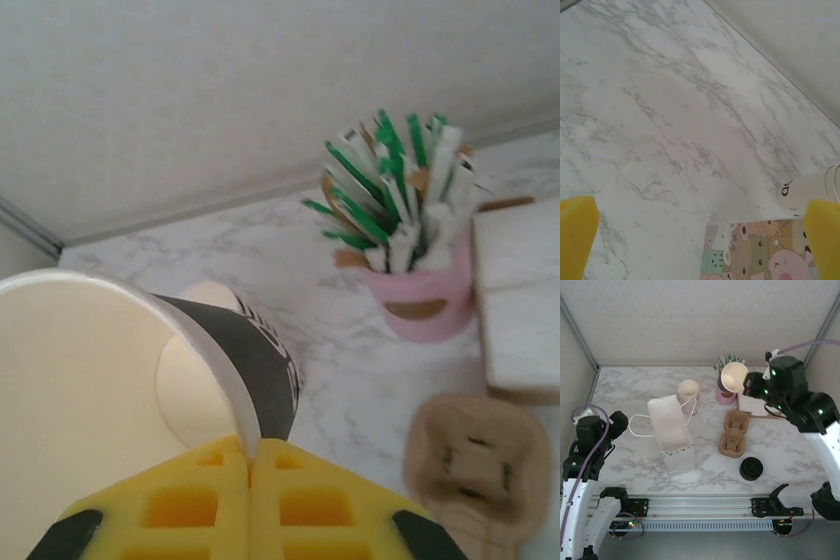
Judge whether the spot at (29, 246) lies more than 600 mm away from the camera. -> yes
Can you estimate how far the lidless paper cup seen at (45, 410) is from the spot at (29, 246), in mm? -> About 909 mm apart.
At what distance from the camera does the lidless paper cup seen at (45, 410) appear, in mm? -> Roughly 133 mm.
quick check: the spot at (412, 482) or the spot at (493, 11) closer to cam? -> The spot at (412, 482) is in front.
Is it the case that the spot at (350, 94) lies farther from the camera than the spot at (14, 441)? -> yes
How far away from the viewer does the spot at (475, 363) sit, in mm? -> That's 500 mm.
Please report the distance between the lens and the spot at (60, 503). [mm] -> The spot at (60, 503) sits about 132 mm away.
